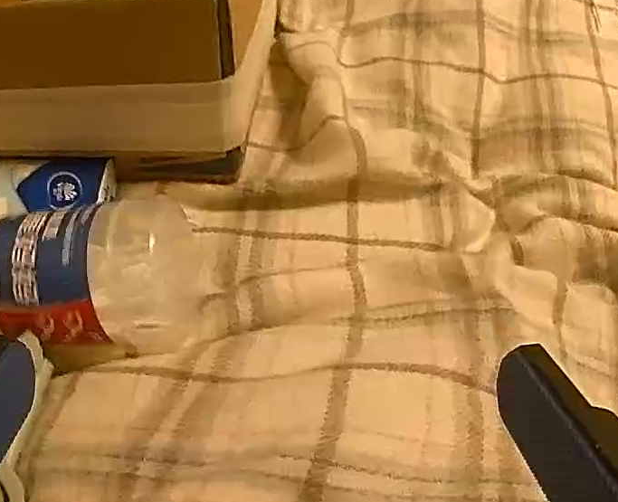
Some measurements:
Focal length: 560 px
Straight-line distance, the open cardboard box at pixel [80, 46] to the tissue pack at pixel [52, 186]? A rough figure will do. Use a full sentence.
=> Going straight from the open cardboard box at pixel [80, 46] to the tissue pack at pixel [52, 186] covers 8 cm.
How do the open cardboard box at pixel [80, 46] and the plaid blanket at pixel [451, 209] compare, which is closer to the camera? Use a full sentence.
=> Depth-wise, of the open cardboard box at pixel [80, 46] and the plaid blanket at pixel [451, 209], the nearer is the open cardboard box.
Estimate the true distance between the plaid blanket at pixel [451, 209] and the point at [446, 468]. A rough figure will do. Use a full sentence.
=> Taking depth into account, the plaid blanket at pixel [451, 209] and the point at [446, 468] are 17 cm apart.
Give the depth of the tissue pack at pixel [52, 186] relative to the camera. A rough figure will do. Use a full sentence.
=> The z-distance from the camera to the tissue pack at pixel [52, 186] is 26 cm.
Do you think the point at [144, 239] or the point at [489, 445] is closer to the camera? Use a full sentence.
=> In the depth comparison of the point at [144, 239] and the point at [489, 445], the closer one is the point at [489, 445].
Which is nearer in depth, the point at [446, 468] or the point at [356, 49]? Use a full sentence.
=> Of the two, the point at [446, 468] and the point at [356, 49], the one nearest the camera is the point at [446, 468].
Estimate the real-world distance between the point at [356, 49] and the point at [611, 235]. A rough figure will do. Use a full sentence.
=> A straight line from the point at [356, 49] to the point at [611, 235] would be 21 cm long.
